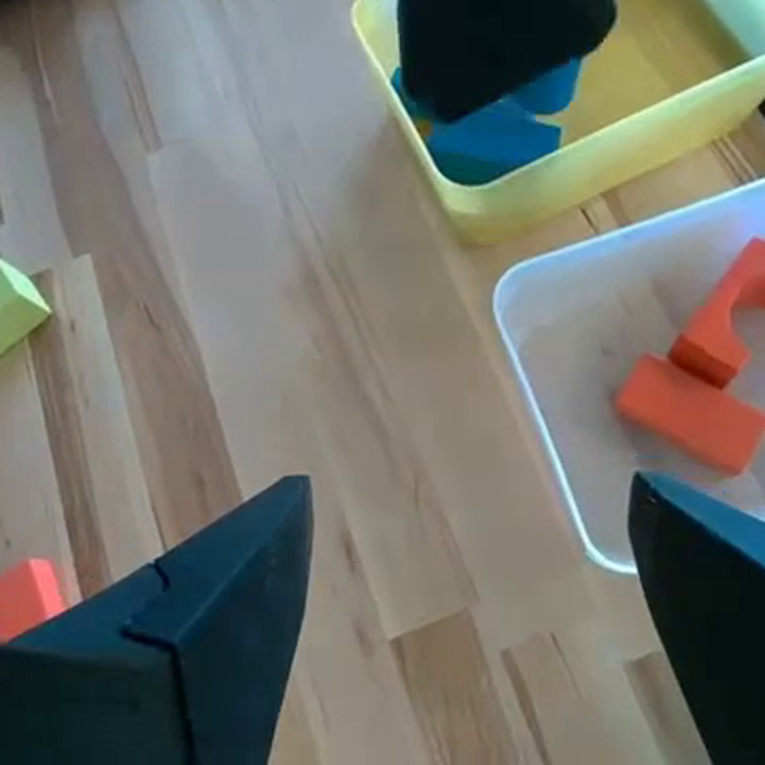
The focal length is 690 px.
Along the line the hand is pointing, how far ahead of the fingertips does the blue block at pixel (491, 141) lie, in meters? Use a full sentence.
Counting only the direction the gripper points, the blue block at pixel (491, 141) is ahead of the jaw tips by 0.270 meters.
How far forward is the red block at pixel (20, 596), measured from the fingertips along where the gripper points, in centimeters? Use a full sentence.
Depth-wise, along the approach, the red block at pixel (20, 596) lies in front of the fingers by 16.3 centimeters.
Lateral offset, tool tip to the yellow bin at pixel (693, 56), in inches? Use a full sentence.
The arm's lateral step to align the jaws with the yellow bin at pixel (693, 56) is 5.6 inches to the right.
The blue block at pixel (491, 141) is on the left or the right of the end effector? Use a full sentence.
From the hand's current position, the blue block at pixel (491, 141) is to the right.
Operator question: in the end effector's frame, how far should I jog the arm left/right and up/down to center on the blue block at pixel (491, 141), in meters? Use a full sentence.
To line the gripper up with the blue block at pixel (491, 141) in its own frame, it should move 0.029 meters to the right and 0.049 meters up.
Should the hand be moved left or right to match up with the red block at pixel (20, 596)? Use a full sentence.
Aligning the TCP with the red block at pixel (20, 596) requires a shift to the left.
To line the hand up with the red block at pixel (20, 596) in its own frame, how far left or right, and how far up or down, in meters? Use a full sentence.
The in-plane displacement from the gripper axis to the red block at pixel (20, 596) amounts to 0.191 meters to the left and 0.145 meters down.
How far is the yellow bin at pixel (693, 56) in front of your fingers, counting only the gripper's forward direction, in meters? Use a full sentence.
To be level with the yellow bin at pixel (693, 56), the gripper must still advance 0.317 meters.
